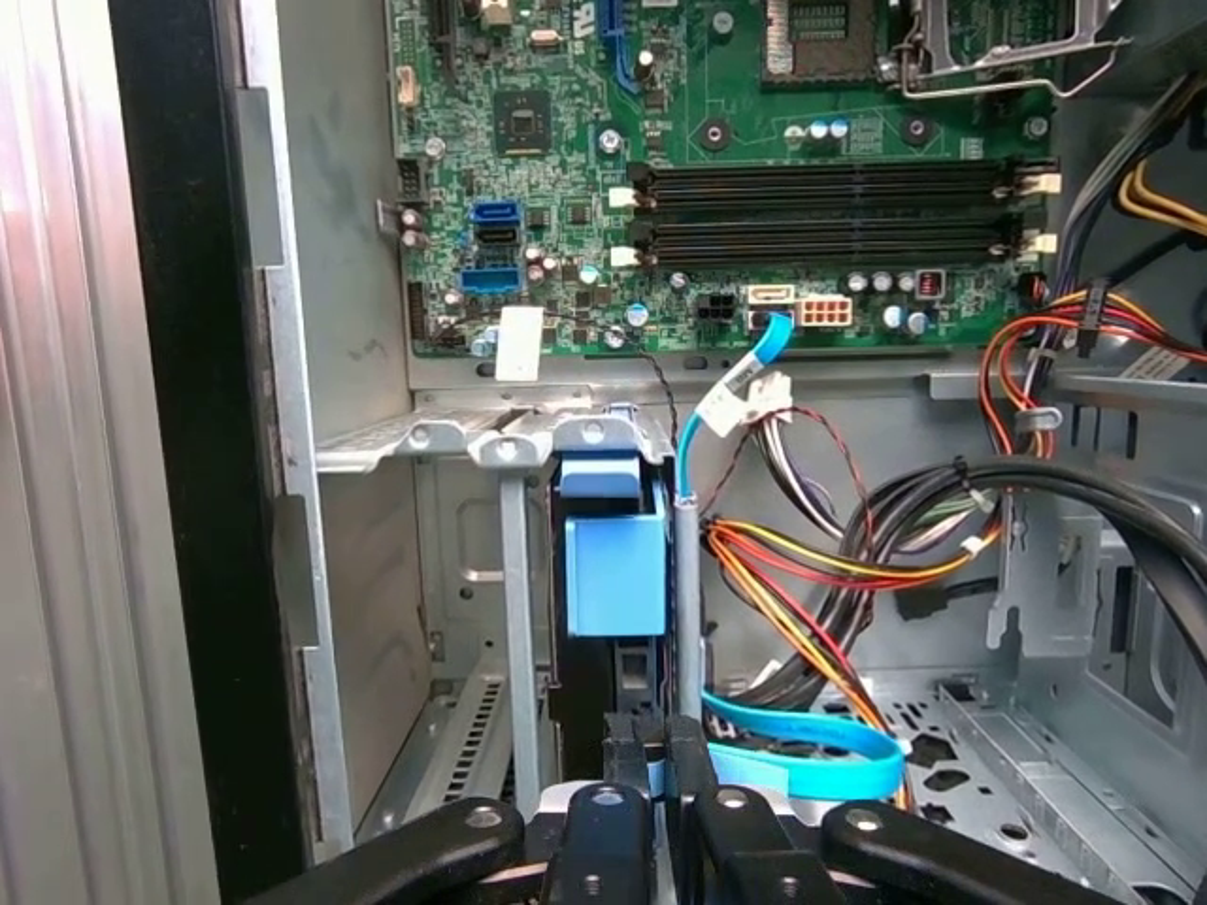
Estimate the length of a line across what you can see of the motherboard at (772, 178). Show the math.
True size ≈ 23.3 cm
Opposite edges: (400, 178), (1055, 178)
Size in the image = 1055 - 400 = 655 px
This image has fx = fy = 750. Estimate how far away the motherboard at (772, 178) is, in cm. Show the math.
Distance from the camera = focal length * true size / size in the image = 750 * 23.3 / 655 = 26.7 cm
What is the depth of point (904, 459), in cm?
30.8
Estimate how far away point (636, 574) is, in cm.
15.9
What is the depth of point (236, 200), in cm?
13.3
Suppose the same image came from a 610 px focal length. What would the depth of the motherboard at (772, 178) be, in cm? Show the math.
Distance from the camera = focal length * true size / size in the image = 610 * 23.3 / 655 = 21.7 cm
